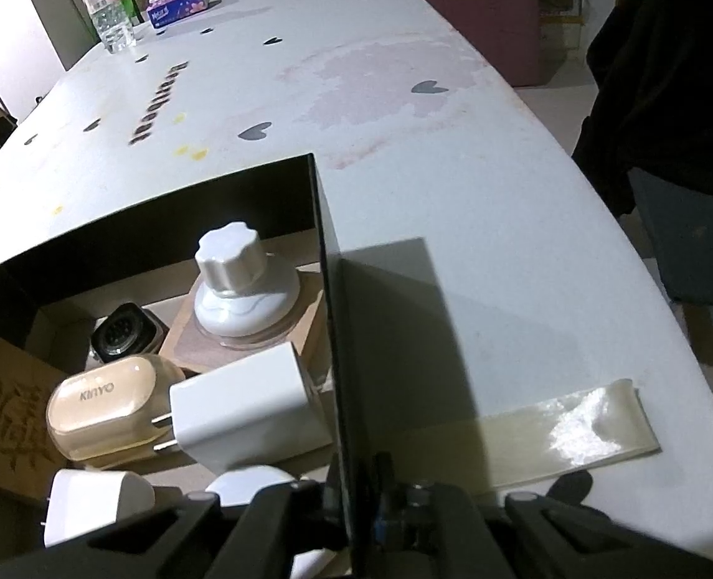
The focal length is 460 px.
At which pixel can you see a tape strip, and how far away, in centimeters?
(555,428), 16.5 centimeters

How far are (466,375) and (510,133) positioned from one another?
0.197m

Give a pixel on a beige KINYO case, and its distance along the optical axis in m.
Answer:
(106, 409), 0.165 m

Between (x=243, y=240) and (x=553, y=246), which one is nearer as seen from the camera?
(x=243, y=240)

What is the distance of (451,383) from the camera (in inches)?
7.52

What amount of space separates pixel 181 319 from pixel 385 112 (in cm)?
22.8

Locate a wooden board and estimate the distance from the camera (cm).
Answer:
(4, 415), 16.7 cm

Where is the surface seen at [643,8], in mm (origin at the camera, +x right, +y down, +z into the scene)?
(484, -510, 578)

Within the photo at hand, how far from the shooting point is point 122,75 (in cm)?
59.7

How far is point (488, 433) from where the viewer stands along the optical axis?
0.172 m

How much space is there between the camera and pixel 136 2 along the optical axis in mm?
1594

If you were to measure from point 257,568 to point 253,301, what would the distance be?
0.480 feet

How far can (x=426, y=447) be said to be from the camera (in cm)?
17.4

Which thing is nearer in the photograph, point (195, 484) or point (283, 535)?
point (283, 535)

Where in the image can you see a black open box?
(334, 266)

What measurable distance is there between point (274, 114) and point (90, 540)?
1.223 feet

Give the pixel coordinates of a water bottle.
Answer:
(103, 10)

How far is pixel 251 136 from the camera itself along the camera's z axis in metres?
0.360

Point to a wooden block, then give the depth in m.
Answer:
(191, 344), 0.206 m

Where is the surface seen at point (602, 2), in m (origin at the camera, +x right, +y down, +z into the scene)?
(1.124, -1.400, 1.646)

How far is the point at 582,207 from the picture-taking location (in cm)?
24.7

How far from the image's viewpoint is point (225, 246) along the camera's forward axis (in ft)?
0.618

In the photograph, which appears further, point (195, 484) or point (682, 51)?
point (682, 51)
